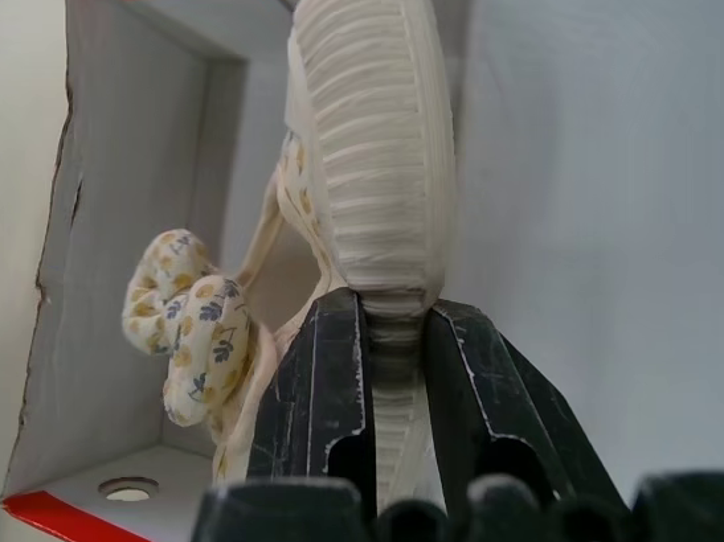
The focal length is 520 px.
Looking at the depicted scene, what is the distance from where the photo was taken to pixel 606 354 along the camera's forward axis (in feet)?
0.594

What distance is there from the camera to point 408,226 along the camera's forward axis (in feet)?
0.273

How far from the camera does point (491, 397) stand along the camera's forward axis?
0.065m

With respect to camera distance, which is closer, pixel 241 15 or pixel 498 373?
pixel 498 373

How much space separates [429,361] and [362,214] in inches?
1.04

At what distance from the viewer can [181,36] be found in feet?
0.770

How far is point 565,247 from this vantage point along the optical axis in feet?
0.618

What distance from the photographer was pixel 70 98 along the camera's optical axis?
19.3 cm

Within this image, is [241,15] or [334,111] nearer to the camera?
[334,111]

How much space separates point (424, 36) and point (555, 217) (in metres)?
0.122

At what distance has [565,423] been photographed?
6.4 cm

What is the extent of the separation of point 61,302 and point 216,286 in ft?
0.296

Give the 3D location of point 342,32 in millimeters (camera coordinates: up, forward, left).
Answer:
(39, 87, 3)

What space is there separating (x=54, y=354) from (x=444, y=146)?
7.16 inches

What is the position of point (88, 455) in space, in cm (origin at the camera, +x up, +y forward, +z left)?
(-7.8, 21.6, 11.6)

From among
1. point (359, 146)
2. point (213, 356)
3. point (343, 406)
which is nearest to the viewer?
point (343, 406)

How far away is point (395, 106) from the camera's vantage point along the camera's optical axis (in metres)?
0.084
